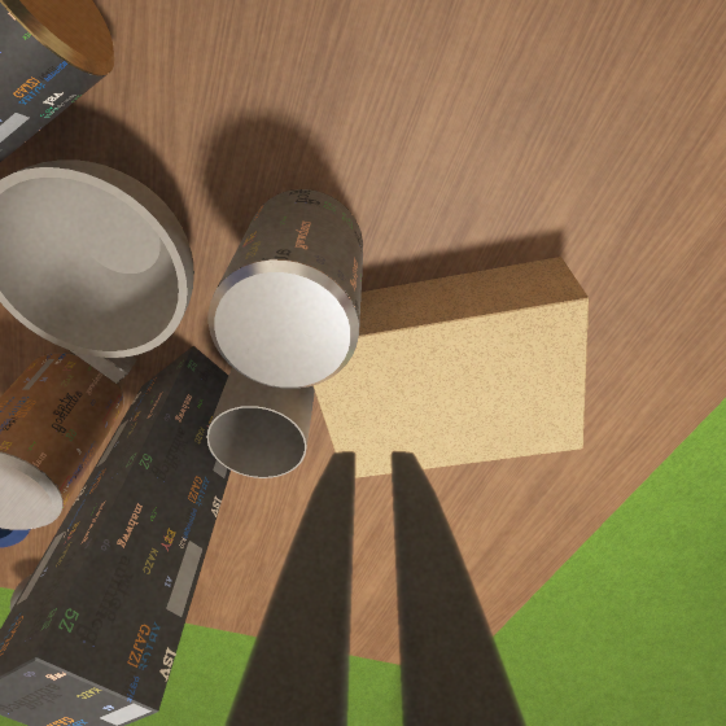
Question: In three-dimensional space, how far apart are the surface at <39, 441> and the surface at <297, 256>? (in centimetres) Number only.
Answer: 21.8

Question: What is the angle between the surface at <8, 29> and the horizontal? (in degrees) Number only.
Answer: 15

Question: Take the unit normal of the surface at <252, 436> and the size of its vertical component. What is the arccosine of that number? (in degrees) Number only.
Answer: 90

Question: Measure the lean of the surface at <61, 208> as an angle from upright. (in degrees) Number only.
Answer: 51

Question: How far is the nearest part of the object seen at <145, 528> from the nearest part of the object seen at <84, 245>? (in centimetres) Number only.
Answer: 3.3

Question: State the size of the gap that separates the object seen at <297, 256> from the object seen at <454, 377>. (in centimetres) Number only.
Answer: 0.4

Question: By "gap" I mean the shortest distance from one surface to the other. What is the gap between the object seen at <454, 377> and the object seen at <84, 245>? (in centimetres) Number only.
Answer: 7.1

